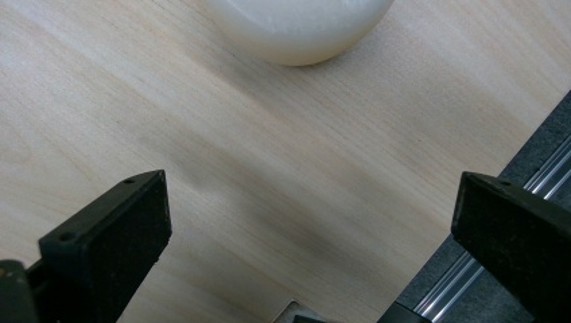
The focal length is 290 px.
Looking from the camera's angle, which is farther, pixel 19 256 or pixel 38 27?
pixel 19 256

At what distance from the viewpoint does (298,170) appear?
0.430 ft

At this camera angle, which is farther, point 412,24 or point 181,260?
point 181,260

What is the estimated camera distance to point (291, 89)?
122mm

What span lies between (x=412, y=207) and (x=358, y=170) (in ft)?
0.11

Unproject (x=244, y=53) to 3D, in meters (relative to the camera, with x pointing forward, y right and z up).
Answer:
(0.117, -0.016, 0.043)

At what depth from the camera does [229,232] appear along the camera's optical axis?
0.449ft

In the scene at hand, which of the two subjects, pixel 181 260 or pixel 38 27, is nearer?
pixel 38 27

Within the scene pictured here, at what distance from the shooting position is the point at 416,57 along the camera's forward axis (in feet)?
0.40

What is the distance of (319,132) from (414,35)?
55 millimetres

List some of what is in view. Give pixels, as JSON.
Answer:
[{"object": "metal floor rail", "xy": [473, 269]}]

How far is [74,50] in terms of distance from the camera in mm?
114

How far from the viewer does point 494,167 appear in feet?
0.44

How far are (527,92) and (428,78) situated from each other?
4.5 centimetres

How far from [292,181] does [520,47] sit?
111 millimetres

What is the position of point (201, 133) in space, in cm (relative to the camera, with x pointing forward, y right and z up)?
(12.5, -3.6, 1.2)

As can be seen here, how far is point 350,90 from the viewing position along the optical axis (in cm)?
12.3

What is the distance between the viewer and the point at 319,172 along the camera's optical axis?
132 millimetres
